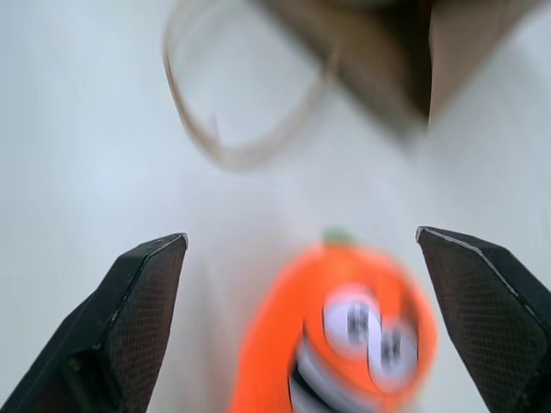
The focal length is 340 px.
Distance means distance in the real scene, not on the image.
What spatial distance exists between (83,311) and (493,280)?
0.265 ft

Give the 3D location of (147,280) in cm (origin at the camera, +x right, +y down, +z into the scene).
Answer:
(-2.6, 1.6, 7.3)

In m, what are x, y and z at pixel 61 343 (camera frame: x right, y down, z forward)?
(-0.036, 0.024, 0.058)

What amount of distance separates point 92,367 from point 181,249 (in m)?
0.05

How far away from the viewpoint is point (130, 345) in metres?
0.07

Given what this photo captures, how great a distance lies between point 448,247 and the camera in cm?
8.6

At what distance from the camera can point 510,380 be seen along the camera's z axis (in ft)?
0.21

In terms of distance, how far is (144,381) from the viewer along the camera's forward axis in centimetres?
7.0

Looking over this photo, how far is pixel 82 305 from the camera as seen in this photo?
0.07m

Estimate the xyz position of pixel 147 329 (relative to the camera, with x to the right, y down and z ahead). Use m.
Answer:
(-0.026, 0.027, 0.072)

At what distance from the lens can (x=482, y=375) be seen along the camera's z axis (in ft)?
0.24

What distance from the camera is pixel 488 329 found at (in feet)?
0.23

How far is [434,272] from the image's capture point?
0.313 ft

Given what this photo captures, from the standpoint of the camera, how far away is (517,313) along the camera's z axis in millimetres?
63
